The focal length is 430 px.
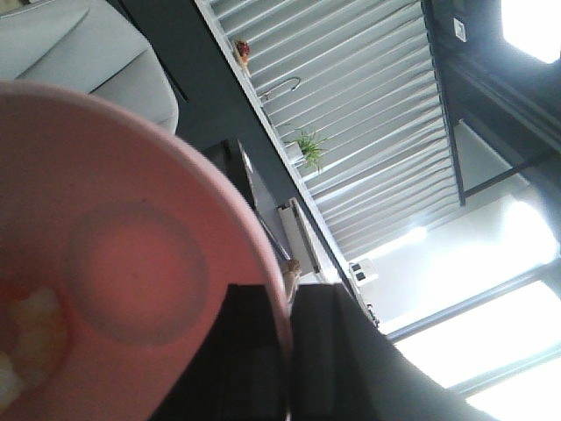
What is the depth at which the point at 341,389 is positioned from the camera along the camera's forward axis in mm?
79

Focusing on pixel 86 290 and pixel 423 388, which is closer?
pixel 423 388

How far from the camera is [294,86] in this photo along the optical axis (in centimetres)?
375.9

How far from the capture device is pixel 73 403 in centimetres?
16.0

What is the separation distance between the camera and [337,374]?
83 mm

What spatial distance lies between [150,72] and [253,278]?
1.012 metres

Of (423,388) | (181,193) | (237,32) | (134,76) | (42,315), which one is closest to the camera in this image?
(423,388)

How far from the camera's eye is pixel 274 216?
7.342 feet

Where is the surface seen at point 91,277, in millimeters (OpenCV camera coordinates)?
(-71, 29, 166)

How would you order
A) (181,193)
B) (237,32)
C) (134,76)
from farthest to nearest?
(237,32)
(134,76)
(181,193)

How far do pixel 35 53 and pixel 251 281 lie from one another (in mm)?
919

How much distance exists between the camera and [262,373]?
3.23 inches

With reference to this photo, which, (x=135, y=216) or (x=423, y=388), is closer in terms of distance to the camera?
(x=423, y=388)

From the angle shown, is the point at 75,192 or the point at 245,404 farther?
the point at 75,192

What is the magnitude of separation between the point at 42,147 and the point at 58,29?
87.2 cm

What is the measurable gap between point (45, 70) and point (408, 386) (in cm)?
101.3

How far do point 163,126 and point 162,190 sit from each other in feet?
3.257

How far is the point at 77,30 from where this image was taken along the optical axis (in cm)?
89.2

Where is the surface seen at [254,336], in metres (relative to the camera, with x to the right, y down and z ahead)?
(-0.005, 0.029, 0.093)

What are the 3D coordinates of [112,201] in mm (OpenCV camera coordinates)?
(-58, 0, 153)

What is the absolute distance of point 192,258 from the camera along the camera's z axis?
156mm

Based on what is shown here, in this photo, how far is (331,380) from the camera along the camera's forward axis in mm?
82
